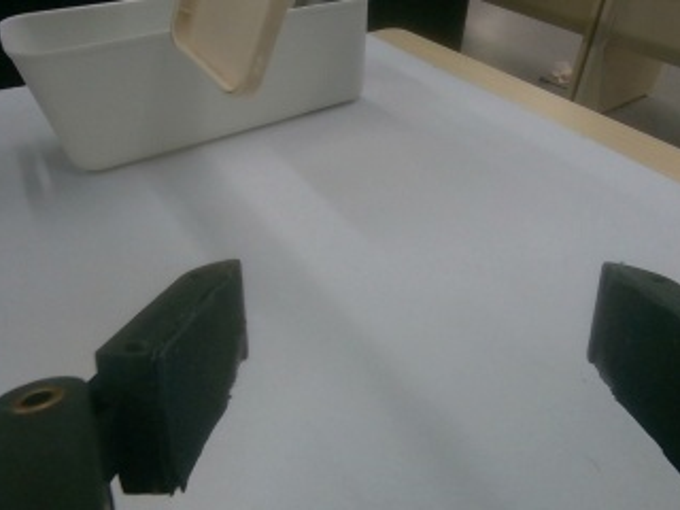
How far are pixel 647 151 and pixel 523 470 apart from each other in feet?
1.176

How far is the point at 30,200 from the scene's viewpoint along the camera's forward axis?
0.348 meters

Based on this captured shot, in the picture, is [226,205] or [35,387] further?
[226,205]

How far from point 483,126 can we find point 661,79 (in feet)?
7.594

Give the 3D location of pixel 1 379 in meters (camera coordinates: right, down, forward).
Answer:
(-0.167, 0.062, 0.242)

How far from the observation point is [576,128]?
449mm

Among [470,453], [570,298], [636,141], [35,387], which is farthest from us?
[636,141]

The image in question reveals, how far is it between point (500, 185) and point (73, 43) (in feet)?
1.200

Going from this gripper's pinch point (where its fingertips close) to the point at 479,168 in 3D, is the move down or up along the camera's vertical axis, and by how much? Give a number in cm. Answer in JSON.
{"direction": "up", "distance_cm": 7.6}

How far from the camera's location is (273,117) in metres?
0.416

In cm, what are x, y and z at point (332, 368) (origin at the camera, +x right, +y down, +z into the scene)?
(-0.3, 5.8, 23.5)

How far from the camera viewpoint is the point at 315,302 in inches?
10.56

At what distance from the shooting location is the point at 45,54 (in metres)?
0.311

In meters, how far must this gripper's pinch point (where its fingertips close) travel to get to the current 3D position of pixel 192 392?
0.057

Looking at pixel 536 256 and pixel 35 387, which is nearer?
pixel 35 387

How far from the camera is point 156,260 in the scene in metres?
0.300

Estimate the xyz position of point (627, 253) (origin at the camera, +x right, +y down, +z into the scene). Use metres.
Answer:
(0.187, -0.001, 0.285)

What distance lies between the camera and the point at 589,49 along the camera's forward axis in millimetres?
1618

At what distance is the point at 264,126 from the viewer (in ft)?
1.380

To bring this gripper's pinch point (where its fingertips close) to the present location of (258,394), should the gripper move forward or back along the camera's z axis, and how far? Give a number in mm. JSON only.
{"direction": "forward", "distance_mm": 116}

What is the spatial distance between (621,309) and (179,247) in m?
0.275

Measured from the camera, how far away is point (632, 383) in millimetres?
78

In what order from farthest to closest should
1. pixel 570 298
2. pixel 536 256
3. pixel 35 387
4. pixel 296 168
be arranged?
1. pixel 296 168
2. pixel 536 256
3. pixel 570 298
4. pixel 35 387

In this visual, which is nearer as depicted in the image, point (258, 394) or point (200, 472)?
point (200, 472)

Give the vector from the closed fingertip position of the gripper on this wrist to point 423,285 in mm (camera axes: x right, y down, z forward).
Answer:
(33, 12, 162)

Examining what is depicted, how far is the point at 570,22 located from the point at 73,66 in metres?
1.824

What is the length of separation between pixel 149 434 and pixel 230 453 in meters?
0.154
